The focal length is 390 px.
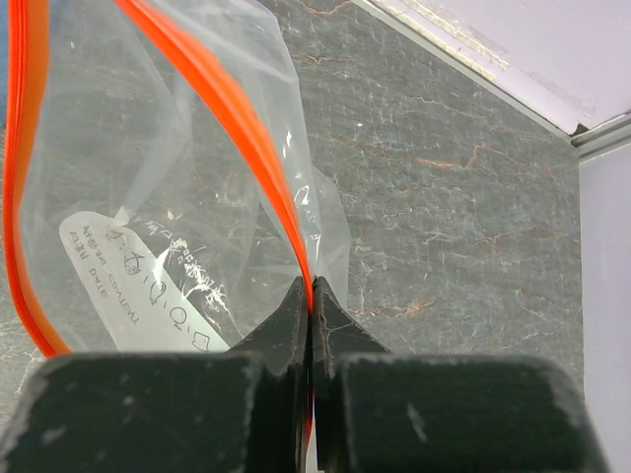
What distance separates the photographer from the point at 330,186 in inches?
14.84

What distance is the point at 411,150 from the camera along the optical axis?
17.20 inches

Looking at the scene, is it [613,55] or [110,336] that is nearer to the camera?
[110,336]

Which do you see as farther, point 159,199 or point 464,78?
point 464,78

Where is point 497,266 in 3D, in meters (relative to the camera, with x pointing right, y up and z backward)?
(0.214, -0.034, -0.450)

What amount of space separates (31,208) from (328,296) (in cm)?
25.3

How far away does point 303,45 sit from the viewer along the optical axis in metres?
0.407

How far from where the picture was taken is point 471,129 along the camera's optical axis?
1.615 ft

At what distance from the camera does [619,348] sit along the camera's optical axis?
1.558ft

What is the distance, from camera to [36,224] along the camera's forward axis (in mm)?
265

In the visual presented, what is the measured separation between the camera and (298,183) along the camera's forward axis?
36.7 cm

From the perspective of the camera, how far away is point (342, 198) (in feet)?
1.246

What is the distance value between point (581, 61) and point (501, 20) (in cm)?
13.0

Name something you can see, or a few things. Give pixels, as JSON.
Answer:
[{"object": "clear zip-top bag", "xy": [148, 197]}, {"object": "orange-red zipper", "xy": [245, 138]}]

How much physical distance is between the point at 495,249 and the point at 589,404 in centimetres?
22.9

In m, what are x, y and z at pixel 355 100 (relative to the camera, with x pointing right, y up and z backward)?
(0.044, 0.150, -0.419)

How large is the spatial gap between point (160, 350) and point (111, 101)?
0.200 m

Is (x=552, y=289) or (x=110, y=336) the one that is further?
(x=552, y=289)
